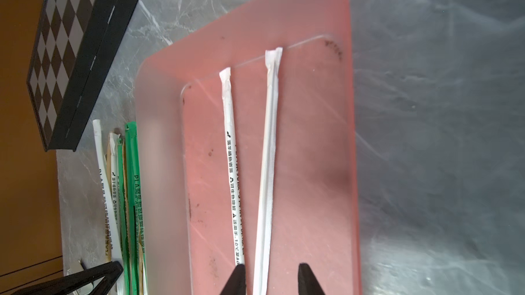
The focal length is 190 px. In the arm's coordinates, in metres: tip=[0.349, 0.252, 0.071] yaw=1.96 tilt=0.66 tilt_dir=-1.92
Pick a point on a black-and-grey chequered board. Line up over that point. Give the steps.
Black-and-grey chequered board: at (66, 17)
Spot straight below the gripper: (311, 236)
Error right in the picture ≈ -0.335 m
Error up in the picture ≈ 0.228 m
Picture right, in the arm's axes = (cos(yaw), sin(yaw)) = (cos(1.96), sin(1.96)) = (-0.379, 0.925)
Picture up, in the arm's axes = (-sin(yaw), cos(yaw)) = (-0.925, -0.379)
Move = error right × picture right + error up × picture up = -0.335 × (-0.379, 0.925) + 0.228 × (-0.925, -0.379) = (-0.084, -0.396) m
New position = tip + move = (0.349, 0.252) + (-0.084, -0.396) = (0.265, -0.144) m
Distance to move = √((-0.084)² + (-0.396)²) = 0.405 m
Already lined up (within 0.02 m)? 0.405 ≥ 0.02, so no
